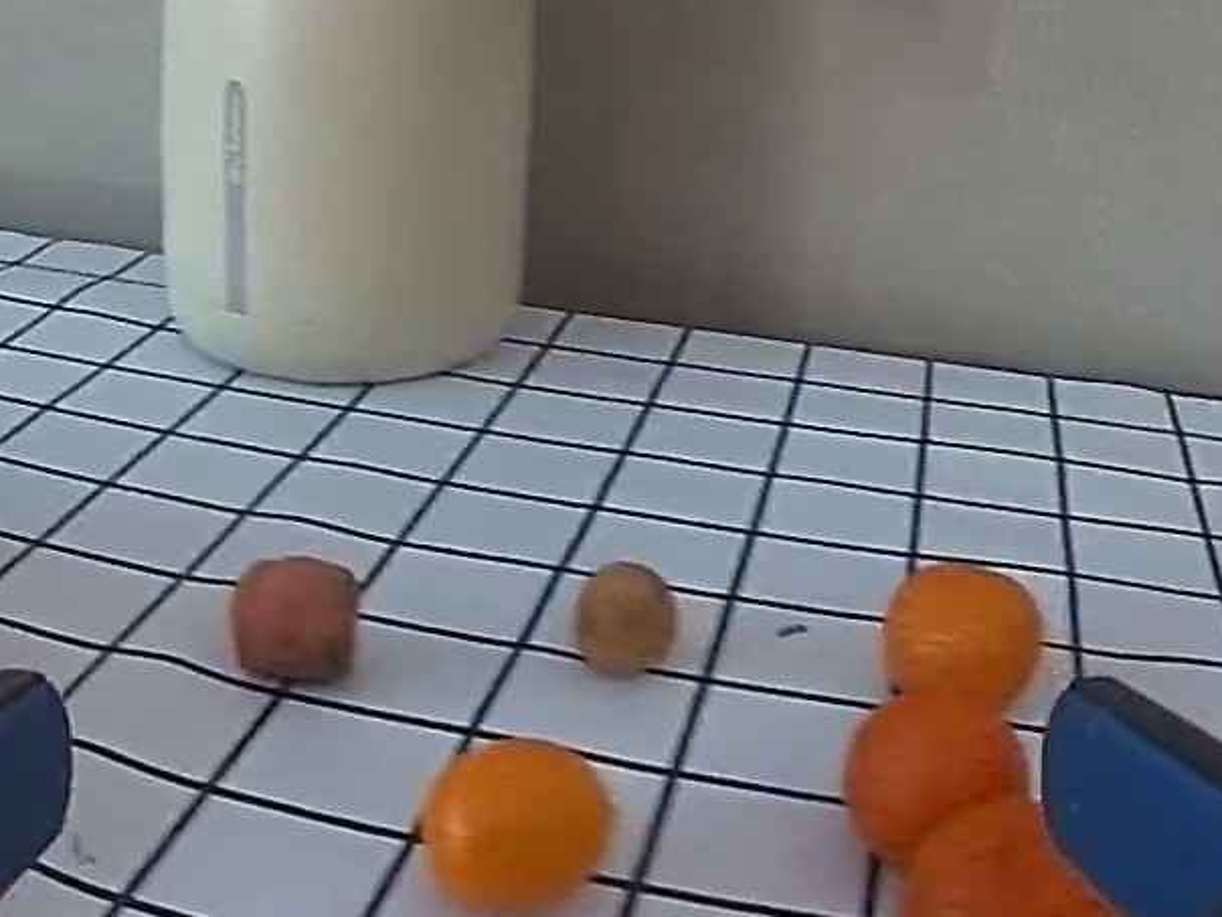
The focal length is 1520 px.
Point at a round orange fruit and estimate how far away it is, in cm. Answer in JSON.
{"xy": [512, 826], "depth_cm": 27.1}
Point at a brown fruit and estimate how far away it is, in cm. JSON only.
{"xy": [298, 606], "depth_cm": 34.2}
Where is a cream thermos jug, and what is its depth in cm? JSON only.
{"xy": [344, 39], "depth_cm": 47.9}
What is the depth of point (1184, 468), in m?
0.49
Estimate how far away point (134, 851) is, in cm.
28.9
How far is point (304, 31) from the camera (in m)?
0.48
